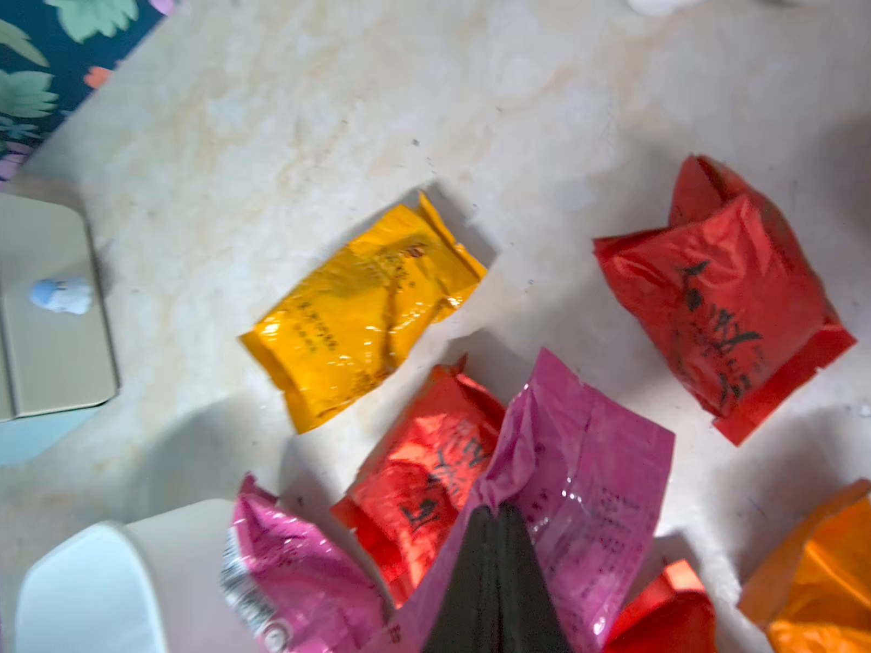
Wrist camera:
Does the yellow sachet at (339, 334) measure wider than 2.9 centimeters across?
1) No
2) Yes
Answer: 2
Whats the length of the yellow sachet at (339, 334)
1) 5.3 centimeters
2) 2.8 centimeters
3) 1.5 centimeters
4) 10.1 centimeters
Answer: 4
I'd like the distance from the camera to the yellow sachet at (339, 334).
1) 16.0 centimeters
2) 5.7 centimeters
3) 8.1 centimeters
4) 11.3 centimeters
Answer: 1
